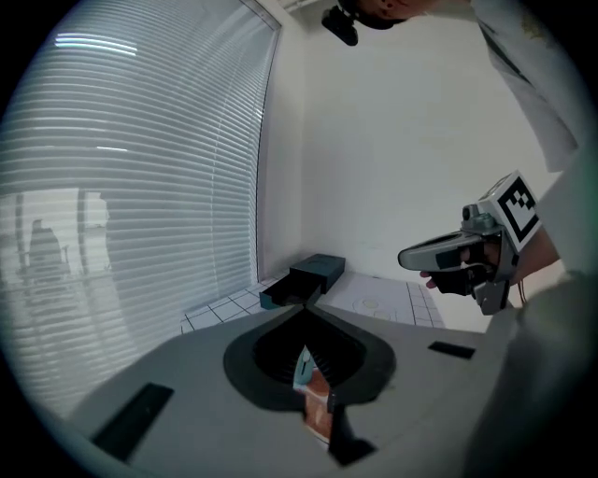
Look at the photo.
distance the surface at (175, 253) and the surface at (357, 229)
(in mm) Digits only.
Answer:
653
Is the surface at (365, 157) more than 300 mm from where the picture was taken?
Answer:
yep
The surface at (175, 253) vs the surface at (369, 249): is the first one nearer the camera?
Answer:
yep
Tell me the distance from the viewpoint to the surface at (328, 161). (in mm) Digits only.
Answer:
625
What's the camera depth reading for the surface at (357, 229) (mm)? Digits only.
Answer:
592
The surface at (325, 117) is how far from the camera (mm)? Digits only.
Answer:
600
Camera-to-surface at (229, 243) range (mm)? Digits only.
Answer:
440
